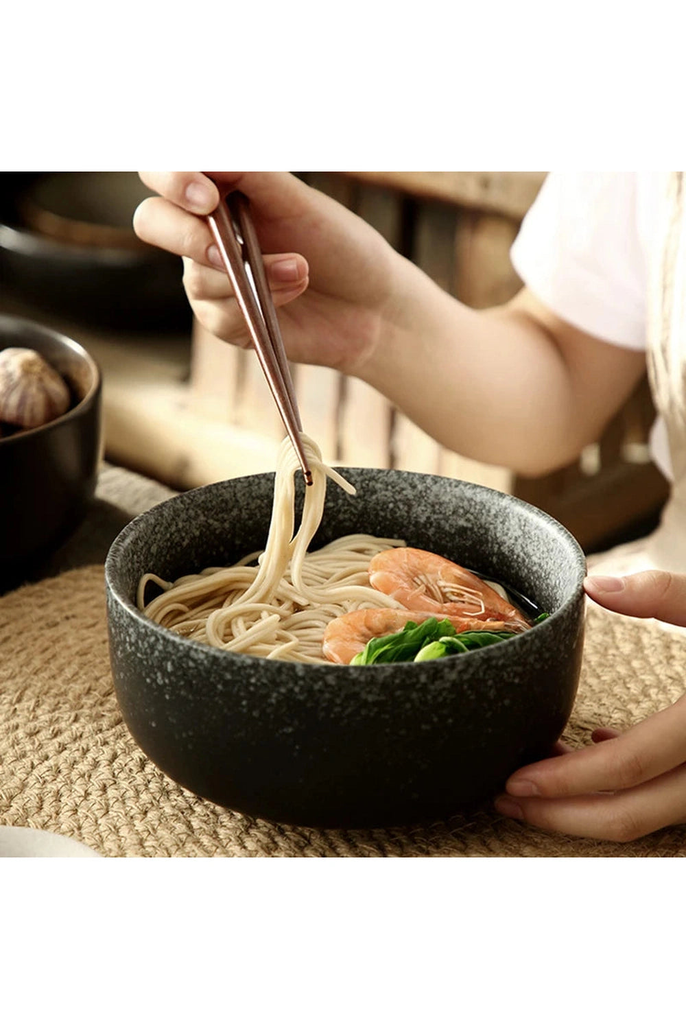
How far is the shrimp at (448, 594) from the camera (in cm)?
92.8
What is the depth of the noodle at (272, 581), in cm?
93.1
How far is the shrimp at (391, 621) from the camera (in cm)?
88.0
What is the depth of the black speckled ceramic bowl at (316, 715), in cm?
82.0
